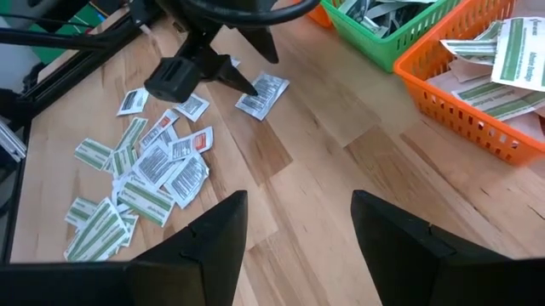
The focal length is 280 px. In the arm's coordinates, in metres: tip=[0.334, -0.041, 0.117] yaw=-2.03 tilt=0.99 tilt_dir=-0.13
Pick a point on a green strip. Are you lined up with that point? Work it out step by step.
Green strip: at (513, 53)
Going straight down, the gripper lands at: (364, 256)
Gap right in the image ≈ 0.123 m
Gap up in the image ≈ 0.106 m
Image right, in the arm's axes = (cos(yaw), sin(yaw)) = (cos(-2.03), sin(-2.03)) = (-0.443, -0.896)
Image up, in the arm's axes = (-sin(yaw), cos(yaw)) = (0.896, -0.443)
Move = gap right · image right + gap up · image up = 0.123 · (-0.443, -0.896) + 0.106 · (0.896, -0.443) = (0.040, -0.157) m
Target = tip + move = (0.334, -0.041) + (0.040, -0.157) = (0.374, -0.198) m
Length of the move = √(0.040² + (-0.157)²) = 0.162 m
Lined up (within 0.02 m)? 0.162 ≥ 0.02, so no
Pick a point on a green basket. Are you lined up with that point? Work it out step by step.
Green basket: at (383, 49)
Going straight down, the gripper lands at: (364, 256)
Gap right in the image ≈ 0.049 m
Gap up in the image ≈ 0.150 m
Image right, in the arm's axes = (cos(yaw), sin(yaw)) = (cos(-2.03), sin(-2.03)) = (-0.443, -0.896)
Image up, in the arm's axes = (-sin(yaw), cos(yaw)) = (0.896, -0.443)
Move = gap right · image right + gap up · image up = 0.049 · (-0.443, -0.896) + 0.150 · (0.896, -0.443) = (0.113, -0.110) m
Target = tip + move = (0.334, -0.041) + (0.113, -0.110) = (0.447, -0.151) m
Length of the move = √(0.113² + (-0.110)²) = 0.158 m
Lined up (within 0.02 m)? 0.158 ≥ 0.02, so no
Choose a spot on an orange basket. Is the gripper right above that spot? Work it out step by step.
Orange basket: at (422, 63)
Going straight down, the gripper lands at: (364, 256)
Gap right in the image ≈ 0.074 m
Gap up in the image ≈ 0.132 m
Image right, in the arm's axes = (cos(yaw), sin(yaw)) = (cos(-2.03), sin(-2.03)) = (-0.443, -0.896)
Image up, in the arm's axes = (-sin(yaw), cos(yaw)) = (0.896, -0.443)
Move = gap right · image right + gap up · image up = 0.074 · (-0.443, -0.896) + 0.132 · (0.896, -0.443) = (0.085, -0.125) m
Target = tip + move = (0.334, -0.041) + (0.085, -0.125) = (0.419, -0.166) m
Length of the move = √(0.085² + (-0.125)²) = 0.151 m
Lined up (within 0.02 m)? 0.151 ≥ 0.02, so no
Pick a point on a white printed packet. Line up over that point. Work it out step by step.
White printed packet: at (271, 85)
Going straight down, the gripper lands at: (364, 256)
Gap right in the image ≈ -0.073 m
Gap up in the image ≈ 0.196 m
Image right, in the arm's axes = (cos(yaw), sin(yaw)) = (cos(-2.03), sin(-2.03)) = (-0.443, -0.896)
Image up, in the arm's axes = (-sin(yaw), cos(yaw)) = (0.896, -0.443)
Move = gap right · image right + gap up · image up = -0.073 · (-0.443, -0.896) + 0.196 · (0.896, -0.443) = (0.208, -0.021) m
Target = tip + move = (0.334, -0.041) + (0.208, -0.021) = (0.542, -0.062) m
Length of the move = √(0.208² + (-0.021)²) = 0.209 m
Already lined up (within 0.02 m)? 0.209 ≥ 0.02, so no
